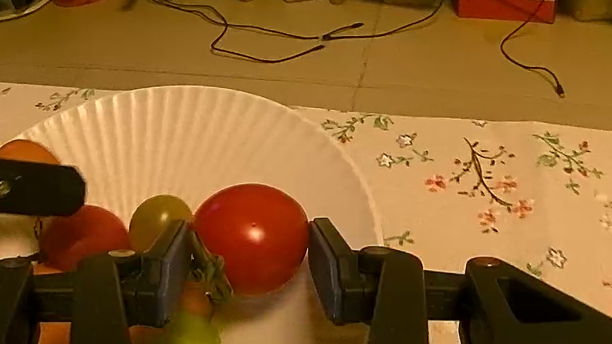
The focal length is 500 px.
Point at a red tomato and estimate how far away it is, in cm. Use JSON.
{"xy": [253, 226], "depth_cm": 13.7}
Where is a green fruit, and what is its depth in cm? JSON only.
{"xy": [150, 217], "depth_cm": 19.9}
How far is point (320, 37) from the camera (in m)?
1.030
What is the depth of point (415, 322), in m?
0.068
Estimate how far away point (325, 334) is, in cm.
14.9
